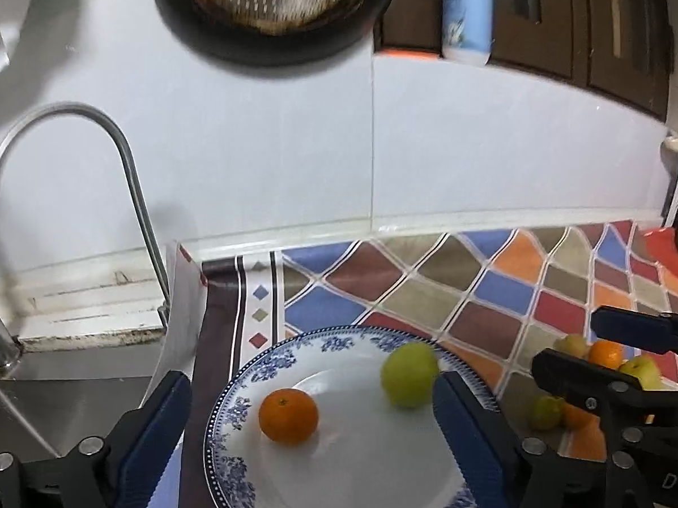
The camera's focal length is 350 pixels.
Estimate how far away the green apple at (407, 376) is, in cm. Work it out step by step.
Actual span: about 4.4 cm
Edge pixels: (381, 386), (438, 365)
Apparent span = sqrt((438 - 381)^2 + (386 - 365)^2) = 61 px
Distance = focal length * actual span / apparent span = 350 * 4.4 / 61 = 25.2 cm
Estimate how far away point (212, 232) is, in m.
0.382
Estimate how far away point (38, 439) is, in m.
0.244
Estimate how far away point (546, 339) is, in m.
0.300
